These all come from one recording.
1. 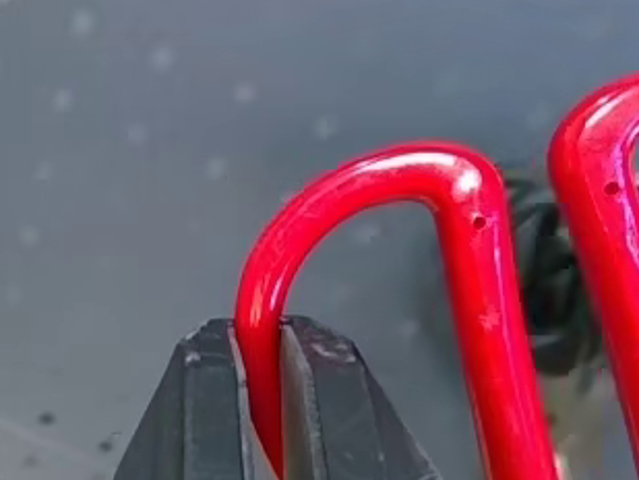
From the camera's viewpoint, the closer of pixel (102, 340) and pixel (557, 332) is pixel (557, 332).
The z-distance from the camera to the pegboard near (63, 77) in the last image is 23.0 cm.
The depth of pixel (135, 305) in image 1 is 26.0 cm.
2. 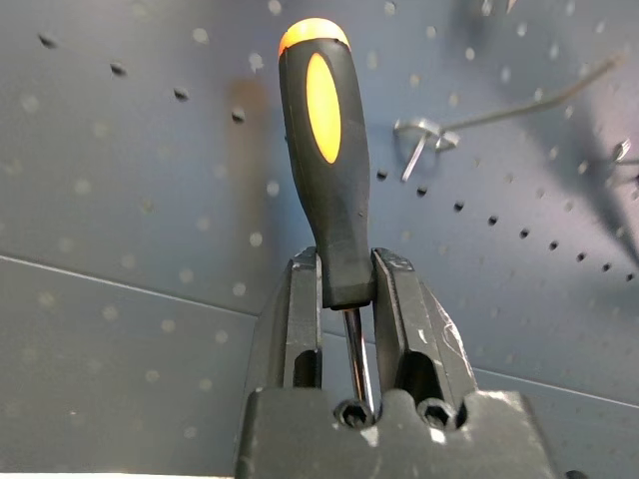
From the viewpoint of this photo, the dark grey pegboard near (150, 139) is 15.9 cm away.
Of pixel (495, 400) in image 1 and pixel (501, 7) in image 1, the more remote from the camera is pixel (501, 7) in image 1.
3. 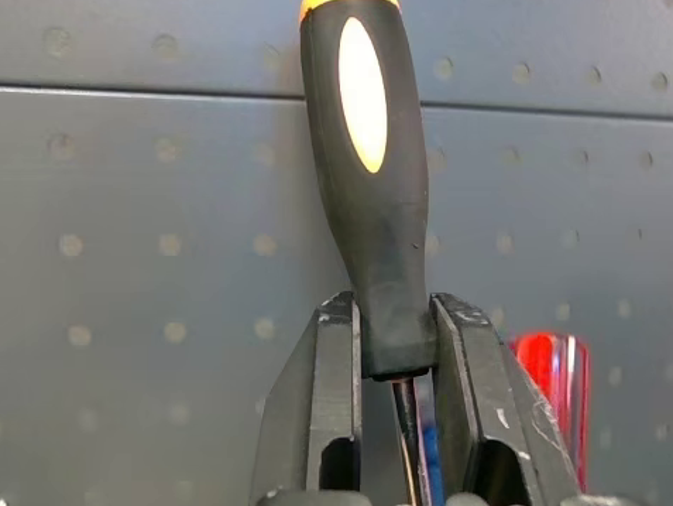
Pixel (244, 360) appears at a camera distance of 15.8 cm.
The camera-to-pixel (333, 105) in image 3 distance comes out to 11.0 cm.
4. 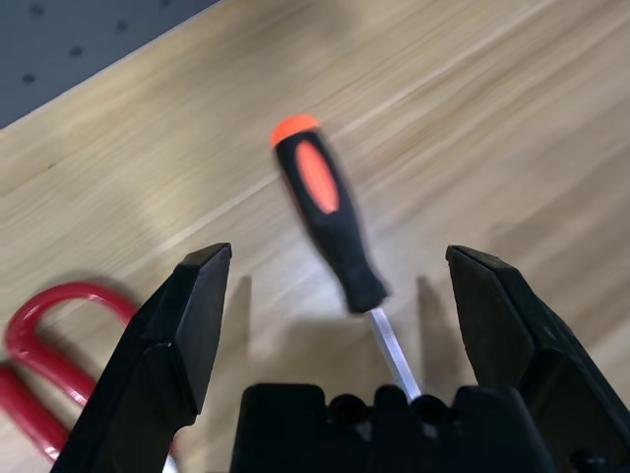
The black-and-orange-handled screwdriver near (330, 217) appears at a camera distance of 15.2 cm.
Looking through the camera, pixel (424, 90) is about 18.0 cm away.
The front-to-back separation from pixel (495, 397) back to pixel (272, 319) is 9.7 cm.
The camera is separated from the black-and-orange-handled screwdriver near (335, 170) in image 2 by 10.9 cm.
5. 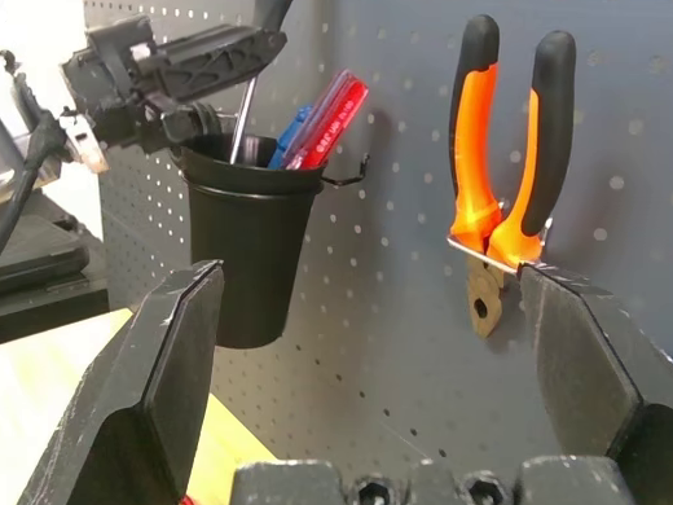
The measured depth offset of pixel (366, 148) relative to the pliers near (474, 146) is 9.6 cm.
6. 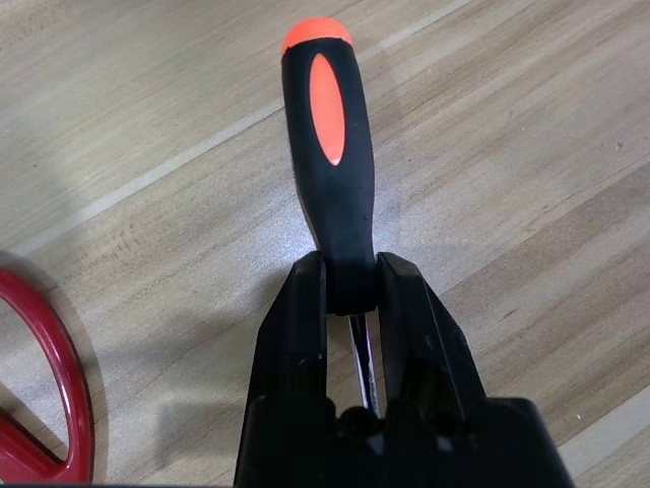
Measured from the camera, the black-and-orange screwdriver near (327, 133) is 11.0 cm away.
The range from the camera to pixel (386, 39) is 13.4 cm.
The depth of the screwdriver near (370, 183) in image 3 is 10.8 cm.
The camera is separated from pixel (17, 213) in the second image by 14.9 cm.
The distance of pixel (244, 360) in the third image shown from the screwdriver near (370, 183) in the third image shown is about 7.4 cm.
